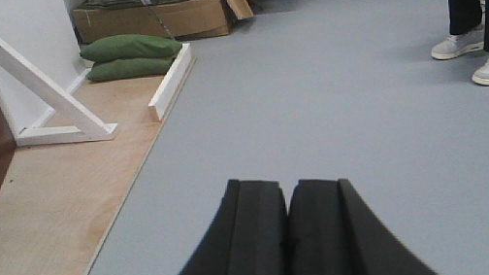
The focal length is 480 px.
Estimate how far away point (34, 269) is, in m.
1.334
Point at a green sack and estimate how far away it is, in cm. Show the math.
Position in the image: (118, 47)
Edge pixels: (81, 51), (181, 43)
Apparent size = √((181 - 81)² + (51 - 43)²) = 100 px
Real size ≈ 48.0 cm
Distance = focal length · real size / apparent size = 480 · 48.0 / 100 = 230.4 cm
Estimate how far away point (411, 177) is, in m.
1.516
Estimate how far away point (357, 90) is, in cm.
204.1
